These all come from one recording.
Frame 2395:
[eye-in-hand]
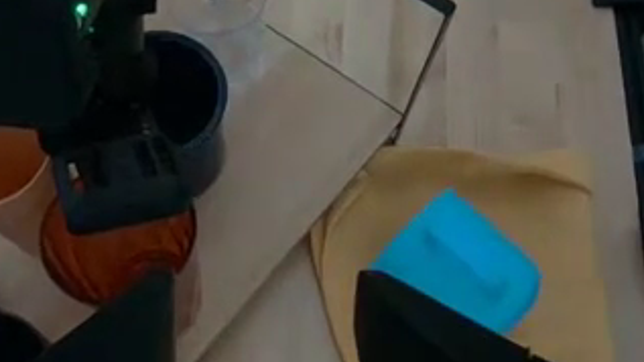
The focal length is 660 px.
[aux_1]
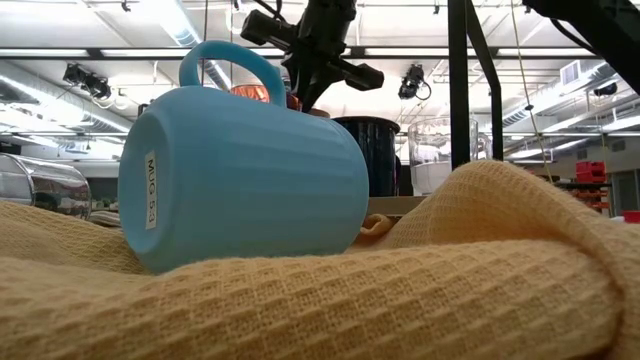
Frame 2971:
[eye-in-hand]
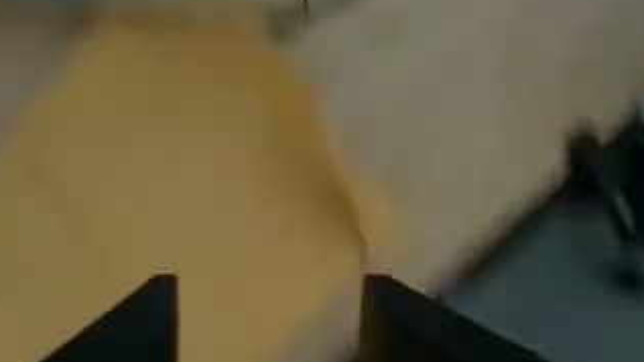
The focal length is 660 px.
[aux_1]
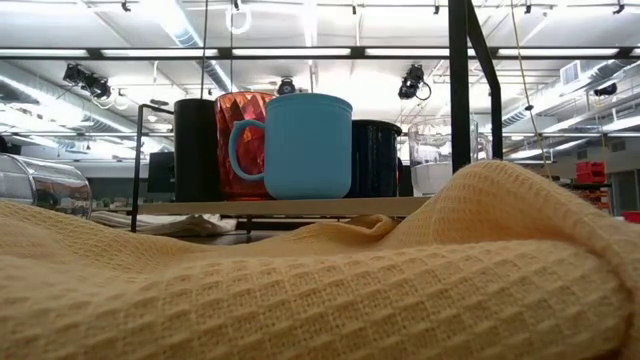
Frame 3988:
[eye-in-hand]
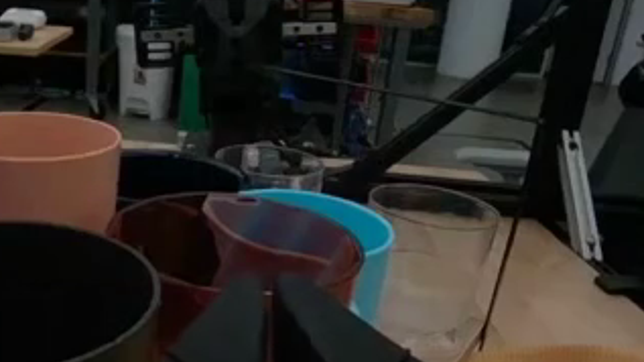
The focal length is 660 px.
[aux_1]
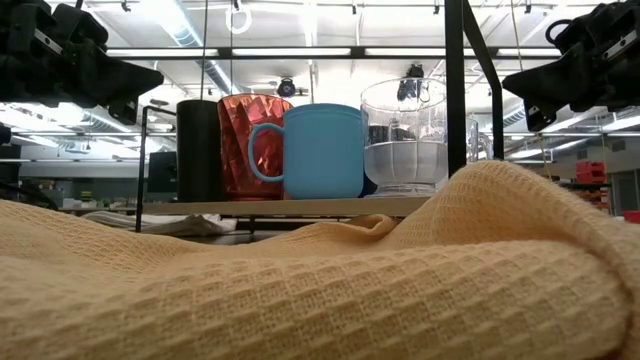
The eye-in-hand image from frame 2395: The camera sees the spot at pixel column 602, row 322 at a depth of 0.508 metres.
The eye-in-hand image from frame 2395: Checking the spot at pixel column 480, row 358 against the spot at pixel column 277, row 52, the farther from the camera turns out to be the spot at pixel column 277, row 52.
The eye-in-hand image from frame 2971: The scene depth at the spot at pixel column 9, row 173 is 0.330 metres.
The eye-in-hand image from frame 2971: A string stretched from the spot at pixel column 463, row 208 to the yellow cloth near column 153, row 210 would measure 0.224 metres.
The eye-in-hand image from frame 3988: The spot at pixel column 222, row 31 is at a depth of 0.542 metres.
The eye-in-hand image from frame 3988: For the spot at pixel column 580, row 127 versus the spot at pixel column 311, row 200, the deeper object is the spot at pixel column 580, row 127.
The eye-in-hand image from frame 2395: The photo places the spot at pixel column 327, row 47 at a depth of 0.614 metres.
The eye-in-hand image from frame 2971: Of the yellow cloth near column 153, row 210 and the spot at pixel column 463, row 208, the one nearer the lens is the yellow cloth near column 153, row 210.
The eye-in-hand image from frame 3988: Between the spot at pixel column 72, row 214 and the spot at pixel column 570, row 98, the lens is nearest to the spot at pixel column 72, row 214.
